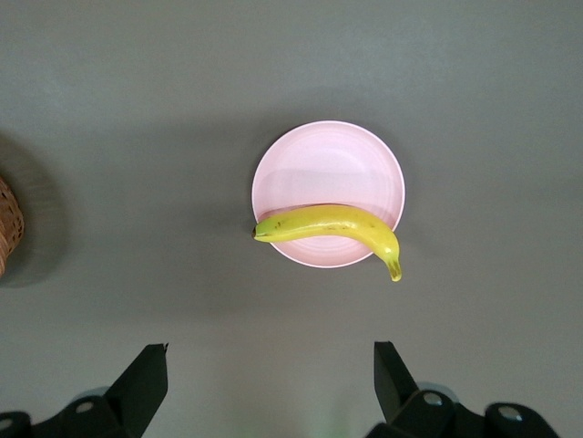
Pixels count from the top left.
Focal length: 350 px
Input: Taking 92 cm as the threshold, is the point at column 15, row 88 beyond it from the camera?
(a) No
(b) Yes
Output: a
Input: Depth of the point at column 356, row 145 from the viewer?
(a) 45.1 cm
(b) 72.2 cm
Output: a
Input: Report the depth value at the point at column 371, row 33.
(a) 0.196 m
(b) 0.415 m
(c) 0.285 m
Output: b
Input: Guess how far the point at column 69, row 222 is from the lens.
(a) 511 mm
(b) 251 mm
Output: a
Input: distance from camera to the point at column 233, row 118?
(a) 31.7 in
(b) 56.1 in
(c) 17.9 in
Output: c
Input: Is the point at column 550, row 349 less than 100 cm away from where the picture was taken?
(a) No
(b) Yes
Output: b
